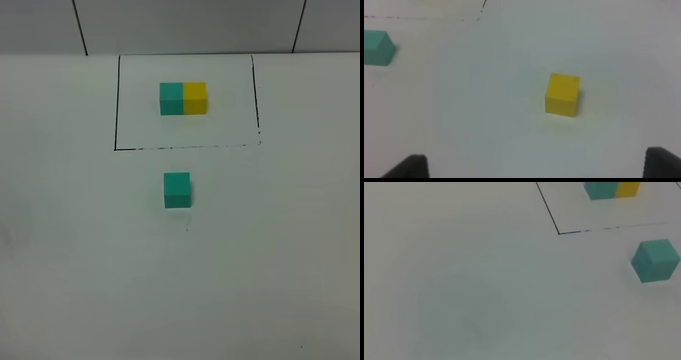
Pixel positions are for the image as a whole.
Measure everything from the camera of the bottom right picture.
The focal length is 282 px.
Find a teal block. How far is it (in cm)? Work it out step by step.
Pixel: (655, 260)
Edges: (653, 240), (658, 280)
Apparent span = √((658 − 653)² + (280 − 240)²) = 40 px
Real span ≈ 6.2 cm
Depth = focal length × real span ÷ apparent span = 282 × 6.2 ÷ 40 = 43.7 cm
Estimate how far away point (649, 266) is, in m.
0.425
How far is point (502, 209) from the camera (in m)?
0.560
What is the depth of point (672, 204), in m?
0.581
